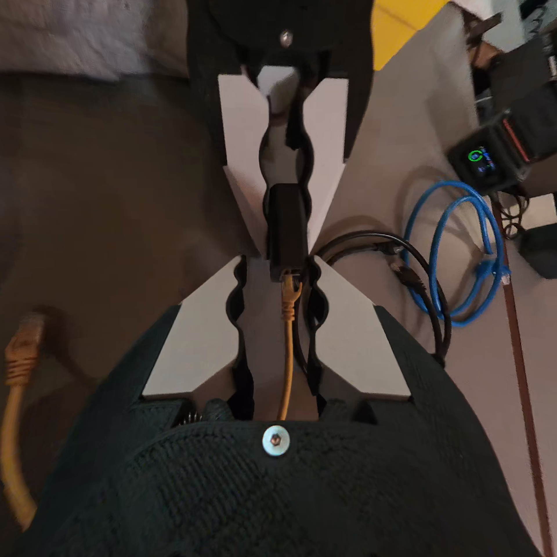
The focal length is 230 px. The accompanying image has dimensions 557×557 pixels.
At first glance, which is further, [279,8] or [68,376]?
[68,376]

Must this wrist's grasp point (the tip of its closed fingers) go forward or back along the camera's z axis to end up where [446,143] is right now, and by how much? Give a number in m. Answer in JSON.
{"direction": "forward", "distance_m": 0.152}

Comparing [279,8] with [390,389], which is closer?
[390,389]

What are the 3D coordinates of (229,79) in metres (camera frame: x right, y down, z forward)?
(-0.024, -0.100, 0.117)

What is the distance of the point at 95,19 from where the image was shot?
135 millimetres

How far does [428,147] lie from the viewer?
29.2 centimetres

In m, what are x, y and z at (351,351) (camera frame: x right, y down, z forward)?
(0.023, 0.023, 0.075)

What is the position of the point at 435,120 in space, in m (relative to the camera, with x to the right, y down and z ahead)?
(0.203, -0.204, 0.303)

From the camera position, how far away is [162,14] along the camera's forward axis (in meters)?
0.144

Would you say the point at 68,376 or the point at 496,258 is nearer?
the point at 68,376

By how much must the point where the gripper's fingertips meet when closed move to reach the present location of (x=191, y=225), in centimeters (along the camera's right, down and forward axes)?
(-6.6, -2.7, 2.5)

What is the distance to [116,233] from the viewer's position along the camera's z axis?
16.0 centimetres

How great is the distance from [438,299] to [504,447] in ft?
0.677

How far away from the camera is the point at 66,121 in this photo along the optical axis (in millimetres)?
158

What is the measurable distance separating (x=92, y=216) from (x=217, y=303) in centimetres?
12.8

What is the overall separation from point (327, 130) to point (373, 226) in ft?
0.449

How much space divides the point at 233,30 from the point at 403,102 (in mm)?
267

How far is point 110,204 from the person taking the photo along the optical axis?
16.1 centimetres

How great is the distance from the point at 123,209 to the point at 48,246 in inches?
1.90

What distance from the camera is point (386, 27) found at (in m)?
0.224

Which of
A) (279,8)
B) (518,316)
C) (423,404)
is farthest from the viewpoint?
(518,316)

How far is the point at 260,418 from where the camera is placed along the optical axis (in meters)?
0.180

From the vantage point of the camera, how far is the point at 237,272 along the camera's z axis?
119mm

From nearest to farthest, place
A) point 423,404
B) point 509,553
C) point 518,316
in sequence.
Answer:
point 509,553 → point 423,404 → point 518,316

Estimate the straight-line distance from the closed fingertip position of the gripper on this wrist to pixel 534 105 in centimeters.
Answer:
35.1

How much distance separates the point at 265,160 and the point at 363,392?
0.203 metres

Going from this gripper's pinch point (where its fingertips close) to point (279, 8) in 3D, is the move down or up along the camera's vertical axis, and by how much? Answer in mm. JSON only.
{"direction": "up", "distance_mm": 110}
